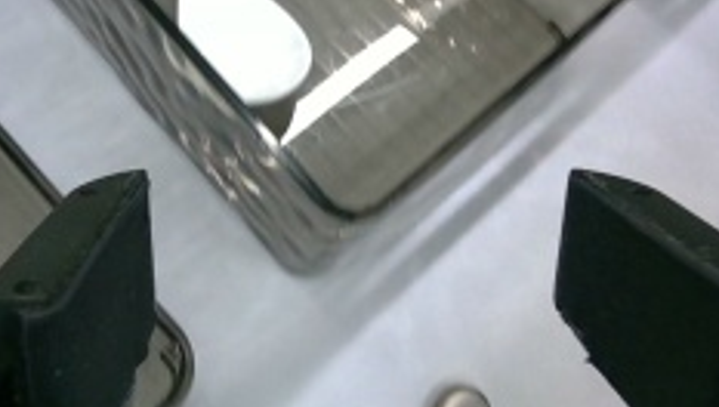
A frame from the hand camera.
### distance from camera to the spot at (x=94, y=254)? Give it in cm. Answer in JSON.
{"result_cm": 7.4}

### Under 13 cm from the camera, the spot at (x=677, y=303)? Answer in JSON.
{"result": true}

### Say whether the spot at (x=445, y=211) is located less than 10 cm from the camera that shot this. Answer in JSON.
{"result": false}

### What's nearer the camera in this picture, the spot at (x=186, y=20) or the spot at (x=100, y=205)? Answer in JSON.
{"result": "spot at (x=100, y=205)"}

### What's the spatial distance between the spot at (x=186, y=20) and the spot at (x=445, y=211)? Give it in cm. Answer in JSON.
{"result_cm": 11.4}

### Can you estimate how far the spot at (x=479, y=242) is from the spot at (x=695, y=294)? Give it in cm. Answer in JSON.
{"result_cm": 16.6}

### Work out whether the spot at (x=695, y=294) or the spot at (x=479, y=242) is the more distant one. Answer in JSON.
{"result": "spot at (x=479, y=242)"}

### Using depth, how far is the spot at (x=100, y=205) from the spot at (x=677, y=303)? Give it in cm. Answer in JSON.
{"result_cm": 7.1}

